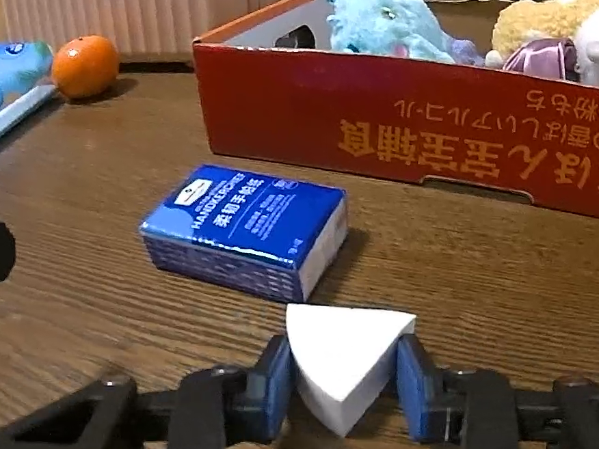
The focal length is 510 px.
Viewing this photo upside down, on which side of the blue handkerchief tissue pack does the yellow plush at (556, 16) appear: left or right? Answer in JSON.
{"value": "left"}

From the camera's perspective, is 'to the right of the yellow plush at (556, 16)' a wrong description of where the blue handkerchief tissue pack is? Answer in JSON.
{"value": "yes"}

If fog creeps into the image from the top edge, which of the blue plush at (385, 22) or the white wedge-shaped sponge is swallowed first? Answer in JSON.
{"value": "the blue plush"}

Moving the yellow plush at (556, 16) and the white wedge-shaped sponge only sideways so that one eclipses the other as seen from the camera, which does the eclipsing, the yellow plush at (556, 16) or the white wedge-shaped sponge? Answer in JSON.
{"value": "the white wedge-shaped sponge"}

